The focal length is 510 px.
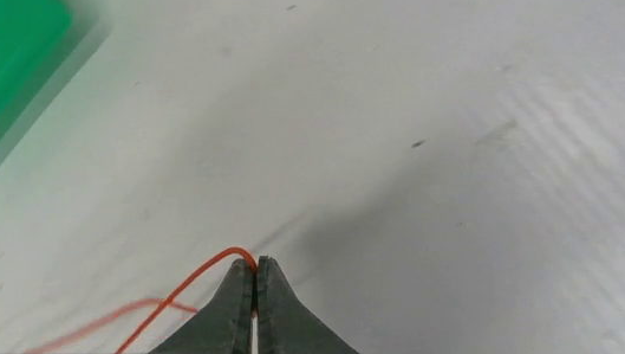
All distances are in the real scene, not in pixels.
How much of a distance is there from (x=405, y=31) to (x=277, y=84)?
0.051 m

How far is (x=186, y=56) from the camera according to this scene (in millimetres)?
213

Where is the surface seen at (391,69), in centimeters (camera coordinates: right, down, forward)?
(2.8, -3.8, 18.8)

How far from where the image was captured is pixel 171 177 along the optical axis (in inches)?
8.45

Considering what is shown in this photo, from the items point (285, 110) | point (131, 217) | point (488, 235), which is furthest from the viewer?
point (131, 217)

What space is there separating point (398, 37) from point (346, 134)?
0.038m

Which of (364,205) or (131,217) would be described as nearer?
(364,205)

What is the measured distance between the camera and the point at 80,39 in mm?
230

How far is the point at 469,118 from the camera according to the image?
0.180m

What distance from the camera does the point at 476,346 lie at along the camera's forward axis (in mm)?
178

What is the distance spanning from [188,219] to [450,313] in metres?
0.109

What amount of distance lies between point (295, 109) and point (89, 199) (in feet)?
0.352

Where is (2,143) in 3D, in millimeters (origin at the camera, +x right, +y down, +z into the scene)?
(-156, -17, 243)

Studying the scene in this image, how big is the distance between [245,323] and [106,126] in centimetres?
16.1

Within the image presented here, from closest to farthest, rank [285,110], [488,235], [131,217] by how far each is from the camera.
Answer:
1. [488,235]
2. [285,110]
3. [131,217]

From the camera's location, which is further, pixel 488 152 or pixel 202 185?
pixel 202 185

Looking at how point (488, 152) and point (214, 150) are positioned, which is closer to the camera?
point (488, 152)

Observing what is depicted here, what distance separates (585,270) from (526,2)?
8.8 centimetres

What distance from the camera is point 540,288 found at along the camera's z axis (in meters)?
0.173

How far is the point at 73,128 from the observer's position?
230mm

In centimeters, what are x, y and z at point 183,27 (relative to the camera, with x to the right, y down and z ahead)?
(-5.4, -6.2, 21.4)

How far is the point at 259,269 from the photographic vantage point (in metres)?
0.133

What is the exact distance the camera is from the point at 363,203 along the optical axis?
0.190m
